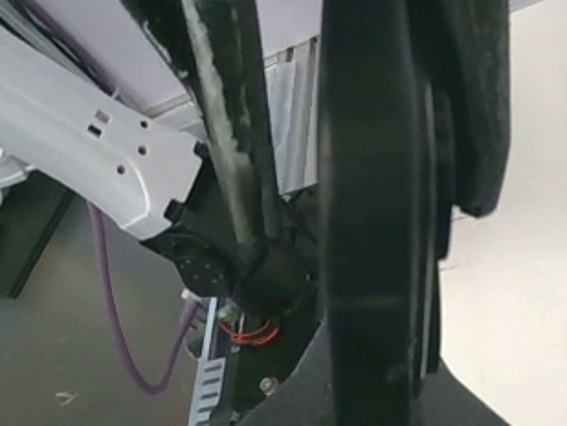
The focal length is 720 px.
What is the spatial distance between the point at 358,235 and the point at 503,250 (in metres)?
0.448

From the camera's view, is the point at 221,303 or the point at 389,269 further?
the point at 221,303

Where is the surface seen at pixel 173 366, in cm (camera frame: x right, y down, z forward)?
(-9.0, 12.9, 61.1)

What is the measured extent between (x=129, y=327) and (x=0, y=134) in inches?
11.74

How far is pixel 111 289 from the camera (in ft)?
2.381

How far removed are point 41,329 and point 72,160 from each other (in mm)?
381

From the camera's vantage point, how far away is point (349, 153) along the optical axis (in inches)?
2.66

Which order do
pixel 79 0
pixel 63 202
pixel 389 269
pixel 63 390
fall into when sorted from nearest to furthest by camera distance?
pixel 389 269 < pixel 63 390 < pixel 79 0 < pixel 63 202

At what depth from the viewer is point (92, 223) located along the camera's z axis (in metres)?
0.801

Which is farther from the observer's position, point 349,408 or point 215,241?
point 215,241

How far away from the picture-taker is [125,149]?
17.41 inches

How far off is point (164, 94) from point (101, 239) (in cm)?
18.8

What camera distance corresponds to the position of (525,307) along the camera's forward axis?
0.453 m

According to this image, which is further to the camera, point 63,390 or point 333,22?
point 63,390

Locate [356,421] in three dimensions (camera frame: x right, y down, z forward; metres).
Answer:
(0.008, 0.022, 0.075)

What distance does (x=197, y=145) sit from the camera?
0.473 m

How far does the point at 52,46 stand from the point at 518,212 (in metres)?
0.501

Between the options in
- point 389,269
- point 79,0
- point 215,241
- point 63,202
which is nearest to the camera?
point 389,269

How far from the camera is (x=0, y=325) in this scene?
2.650 feet

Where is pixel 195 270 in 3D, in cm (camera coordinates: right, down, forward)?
(-5.8, 4.0, 49.6)

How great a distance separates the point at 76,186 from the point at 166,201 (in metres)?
0.052

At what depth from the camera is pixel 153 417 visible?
23.37 inches

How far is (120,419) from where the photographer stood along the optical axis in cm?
61.4
